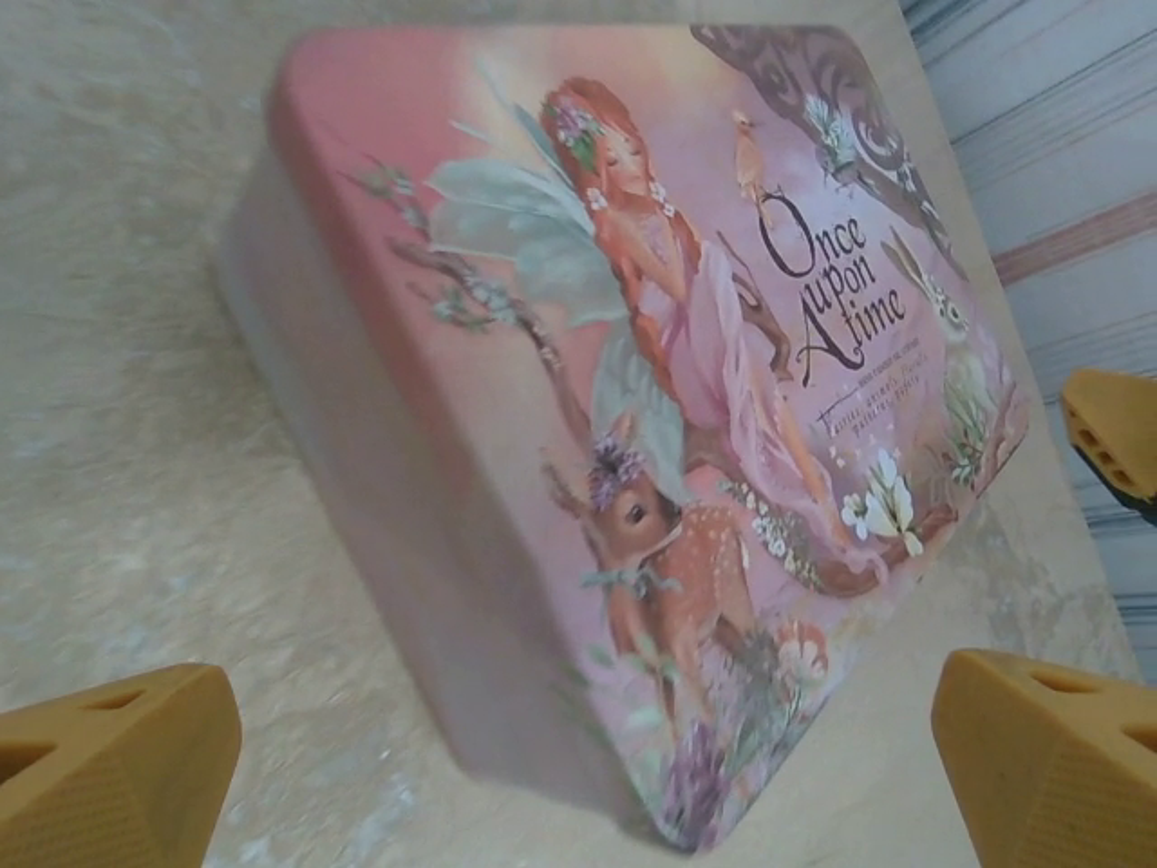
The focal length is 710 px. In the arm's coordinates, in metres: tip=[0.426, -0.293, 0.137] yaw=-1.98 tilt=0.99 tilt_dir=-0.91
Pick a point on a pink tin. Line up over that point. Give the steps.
Pink tin: pixel (604, 306)
Where the gripper would land: (307, 690)
Offset right in the image ≈ 0.026 m
Offset up in the image ≈ 0.080 m
Image right, in the arm's axes = (cos(yaw), sin(yaw)) = (cos(-1.98), sin(-1.98)) = (-0.398, -0.917)
Image up, in the arm's axes = (-sin(yaw), cos(yaw)) = (0.917, -0.398)
Move = offset right × image right + offset up × image up = 0.026 × (-0.398, -0.917) + 0.080 × (0.917, -0.398) = (0.063, -0.056) m
Target = tip + move = (0.426, -0.293) + (0.063, -0.056) = (0.489, -0.349) m
Length of the move = √(0.063² + (-0.056)²) = 0.084 m
Lined up before moving (within 0.02 m)? 0.084 ≥ 0.02, so no
